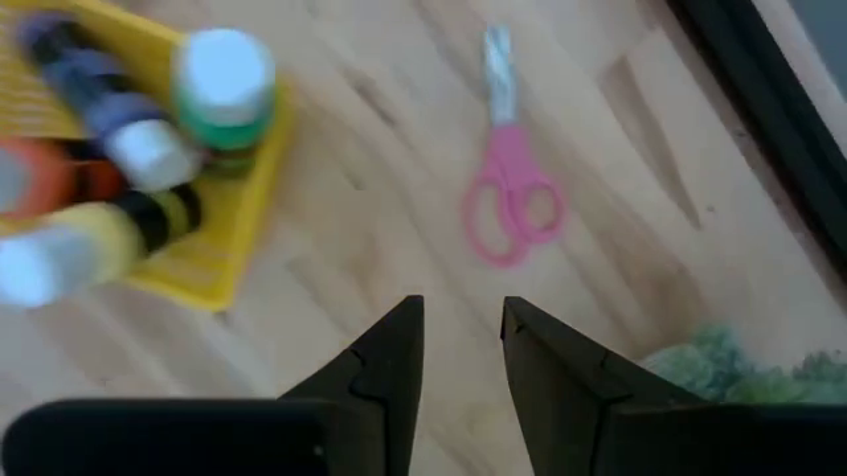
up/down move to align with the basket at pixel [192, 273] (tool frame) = 39 mm down
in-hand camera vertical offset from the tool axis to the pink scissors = 7 mm up
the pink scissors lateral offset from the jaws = 38 mm right
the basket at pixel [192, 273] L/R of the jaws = left
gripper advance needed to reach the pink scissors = 136 mm
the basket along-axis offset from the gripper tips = 106 mm
